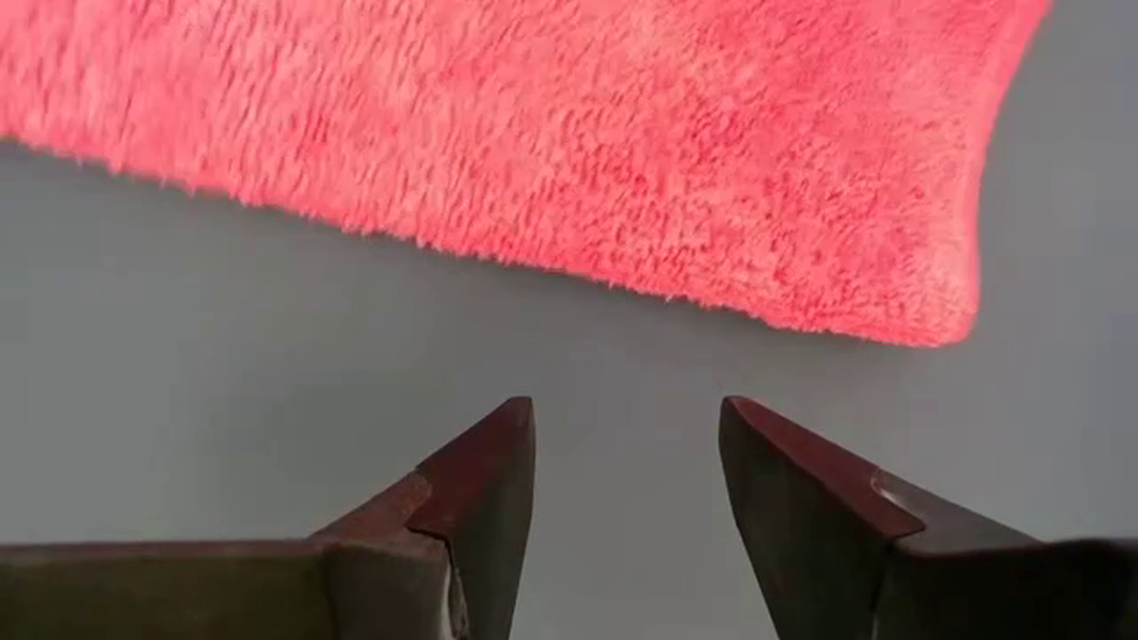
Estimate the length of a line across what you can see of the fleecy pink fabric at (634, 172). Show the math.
Real size ≈ 20.6 cm
Edge pixels: (130, 172), (980, 172)
Size in the image = 980 - 130 = 850 px
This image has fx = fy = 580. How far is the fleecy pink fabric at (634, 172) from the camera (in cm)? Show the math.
Depth = focal length * real size / size in the image = 580 * 20.6 / 850 = 14.1 cm
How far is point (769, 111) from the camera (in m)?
0.140
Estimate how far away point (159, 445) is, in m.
0.131
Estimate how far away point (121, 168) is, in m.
0.123
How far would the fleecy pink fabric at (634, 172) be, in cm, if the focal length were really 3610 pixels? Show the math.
Depth = focal length * real size / size in the image = 3610 * 20.6 / 850 = 87.5 cm
